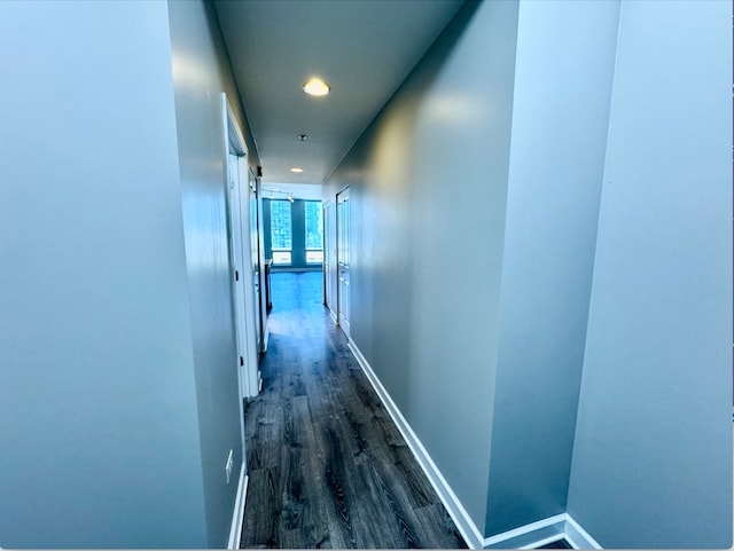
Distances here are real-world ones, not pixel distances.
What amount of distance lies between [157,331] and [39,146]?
1.85 feet

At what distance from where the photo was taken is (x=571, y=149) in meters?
1.14

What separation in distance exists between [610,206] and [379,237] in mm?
1721

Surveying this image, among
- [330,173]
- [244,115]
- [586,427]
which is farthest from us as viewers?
[330,173]

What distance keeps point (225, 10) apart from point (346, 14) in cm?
56

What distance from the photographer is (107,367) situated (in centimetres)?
85

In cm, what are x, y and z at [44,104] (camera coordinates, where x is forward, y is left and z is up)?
(75, 83, 44)

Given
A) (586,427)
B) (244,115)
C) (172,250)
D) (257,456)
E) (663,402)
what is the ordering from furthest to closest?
(244,115)
(257,456)
(586,427)
(663,402)
(172,250)

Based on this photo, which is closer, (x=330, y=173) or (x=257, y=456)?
(x=257, y=456)

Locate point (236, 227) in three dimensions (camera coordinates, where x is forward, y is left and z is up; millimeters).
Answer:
(2236, 1006, 372)

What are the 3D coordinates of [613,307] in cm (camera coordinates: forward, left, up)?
(119, -101, -13)

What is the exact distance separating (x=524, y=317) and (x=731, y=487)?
74 centimetres

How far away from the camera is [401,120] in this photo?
6.83ft

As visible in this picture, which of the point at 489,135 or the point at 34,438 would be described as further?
the point at 489,135

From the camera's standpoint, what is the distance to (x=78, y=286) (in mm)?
808

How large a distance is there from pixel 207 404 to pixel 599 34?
2008 mm

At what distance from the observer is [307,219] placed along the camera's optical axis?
445 inches

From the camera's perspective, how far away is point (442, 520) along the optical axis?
1.49m

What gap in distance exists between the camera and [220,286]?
1334 mm

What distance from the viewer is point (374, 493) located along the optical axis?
166cm

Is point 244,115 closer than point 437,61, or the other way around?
point 437,61

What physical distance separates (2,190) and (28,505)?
3.01 feet

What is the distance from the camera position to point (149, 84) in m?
0.77
